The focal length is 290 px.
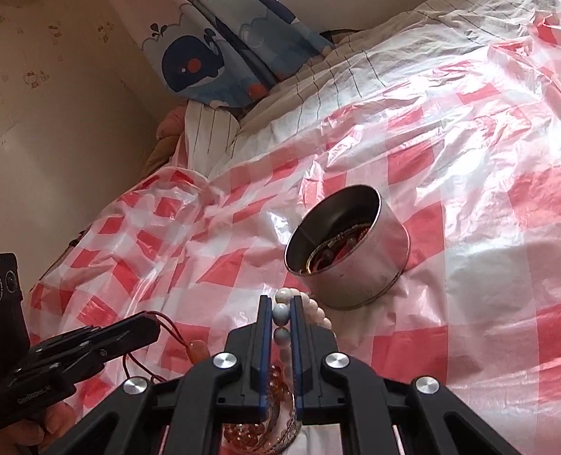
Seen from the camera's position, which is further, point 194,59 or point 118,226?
point 194,59

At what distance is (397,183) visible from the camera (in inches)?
10.79

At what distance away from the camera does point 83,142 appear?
0.936 meters

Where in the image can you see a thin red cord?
(173, 329)

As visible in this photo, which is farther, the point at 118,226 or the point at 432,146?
the point at 118,226

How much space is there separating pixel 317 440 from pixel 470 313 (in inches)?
5.00

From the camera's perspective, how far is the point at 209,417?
0.055 meters

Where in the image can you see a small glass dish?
(265,436)

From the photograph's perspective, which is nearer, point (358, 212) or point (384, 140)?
point (358, 212)

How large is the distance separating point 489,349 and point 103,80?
1.542 m

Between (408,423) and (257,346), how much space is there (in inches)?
2.12

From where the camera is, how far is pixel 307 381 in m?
0.072

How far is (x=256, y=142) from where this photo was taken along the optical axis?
748 mm

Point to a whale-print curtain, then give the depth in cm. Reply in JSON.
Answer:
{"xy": [209, 57], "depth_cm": 86.8}

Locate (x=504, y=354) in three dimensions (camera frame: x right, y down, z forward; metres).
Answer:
(0.122, 0.068, 0.109)

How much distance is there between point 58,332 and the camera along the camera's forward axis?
348 millimetres

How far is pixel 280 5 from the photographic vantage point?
0.718 m

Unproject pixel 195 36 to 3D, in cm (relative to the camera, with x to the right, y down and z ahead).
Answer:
(-30.0, -67.8, 82.1)

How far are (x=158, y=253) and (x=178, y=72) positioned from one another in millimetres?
712

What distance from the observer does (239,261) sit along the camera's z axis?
327 mm
